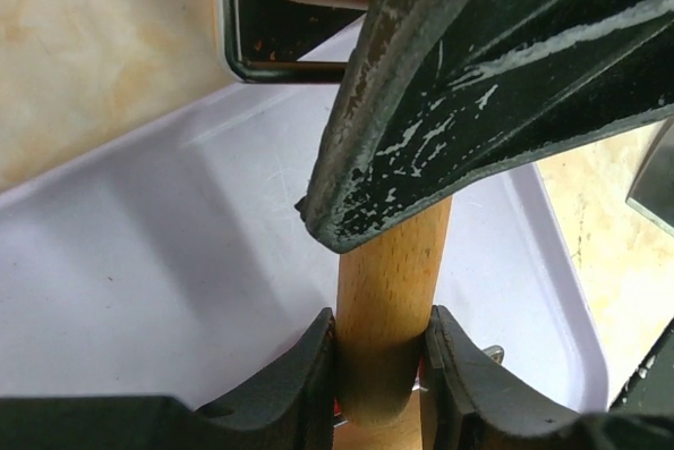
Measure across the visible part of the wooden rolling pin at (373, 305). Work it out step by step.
Physical size: about 2.3 cm
Edges: (338, 298), (429, 316)
Size in pixels = sqrt((429 - 338)^2 + (316 - 298)^2) = 93 px
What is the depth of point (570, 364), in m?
0.252
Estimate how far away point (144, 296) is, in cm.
14.3
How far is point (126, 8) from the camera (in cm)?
13.7
